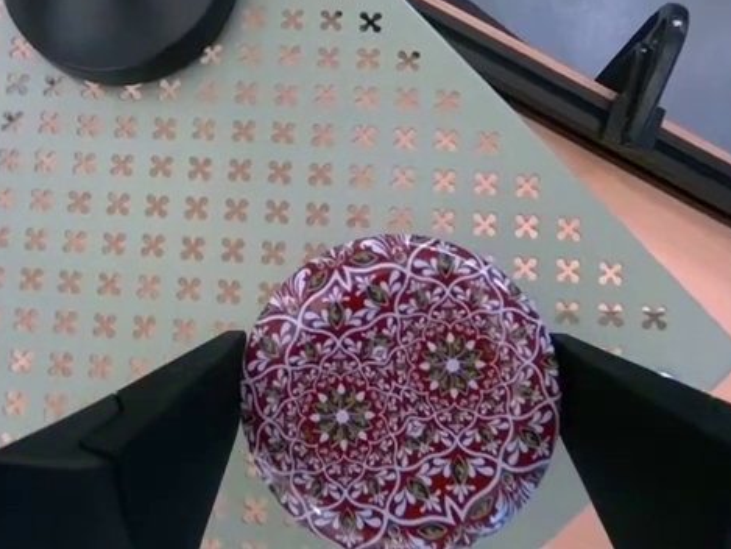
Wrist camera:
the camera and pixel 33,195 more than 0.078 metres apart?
Yes.
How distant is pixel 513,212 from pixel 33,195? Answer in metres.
Approximately 0.133 metres.
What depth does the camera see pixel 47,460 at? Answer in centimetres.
Looks like 5.6 centimetres.
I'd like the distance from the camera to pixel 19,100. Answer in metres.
It's 0.140 metres away.
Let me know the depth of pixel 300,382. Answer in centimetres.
It's 9.1 centimetres away.
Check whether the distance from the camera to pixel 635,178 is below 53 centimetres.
Yes.
